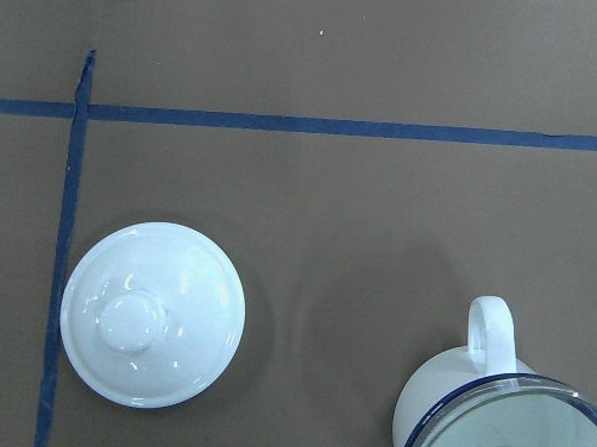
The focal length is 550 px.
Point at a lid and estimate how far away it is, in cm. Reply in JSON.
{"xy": [152, 304], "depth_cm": 31.9}
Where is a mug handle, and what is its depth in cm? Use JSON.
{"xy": [490, 320], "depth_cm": 27.1}
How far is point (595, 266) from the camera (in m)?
0.349
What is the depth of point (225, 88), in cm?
35.3
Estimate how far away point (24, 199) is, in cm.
34.3
